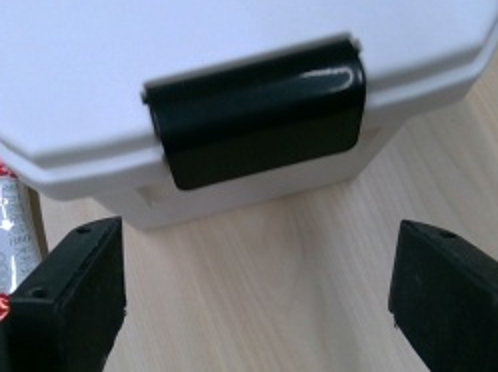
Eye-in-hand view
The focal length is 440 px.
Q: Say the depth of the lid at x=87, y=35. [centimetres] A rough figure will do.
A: Roughly 14 centimetres
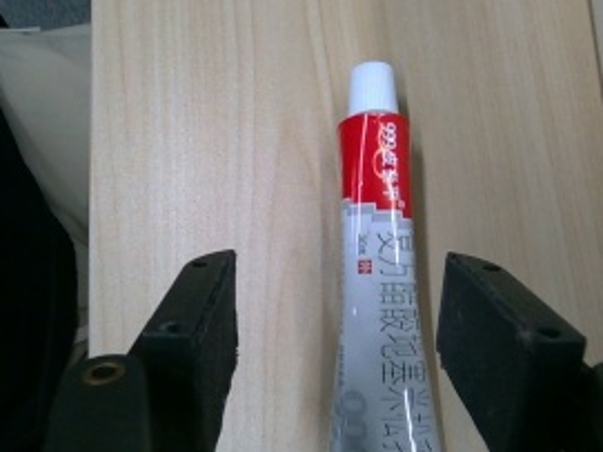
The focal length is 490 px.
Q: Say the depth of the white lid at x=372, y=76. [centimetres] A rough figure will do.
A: Roughly 14 centimetres
